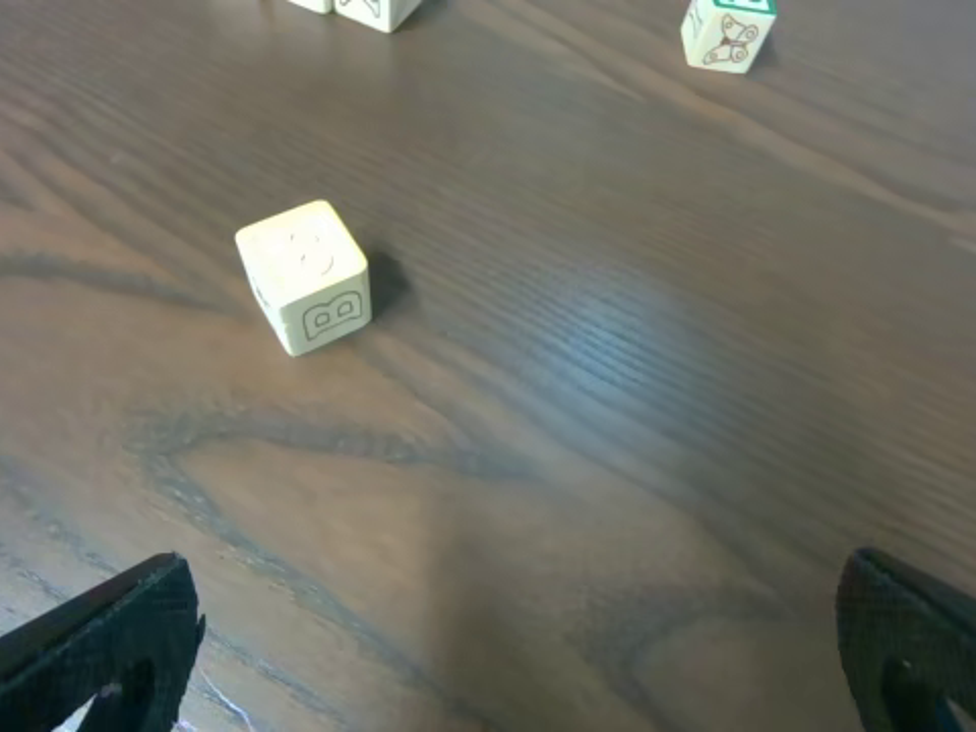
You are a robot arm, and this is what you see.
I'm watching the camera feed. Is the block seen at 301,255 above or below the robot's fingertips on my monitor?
In the camera image, the block seen at 301,255 is above the robot's fingertips.
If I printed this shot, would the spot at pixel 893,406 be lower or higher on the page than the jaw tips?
The spot at pixel 893,406 is higher in the shot.
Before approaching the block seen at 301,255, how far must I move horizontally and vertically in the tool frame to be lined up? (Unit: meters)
You'd move 0.060 meters left and 0.020 meters up.
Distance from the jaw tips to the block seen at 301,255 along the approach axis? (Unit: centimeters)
Looks like 11.4 centimeters.
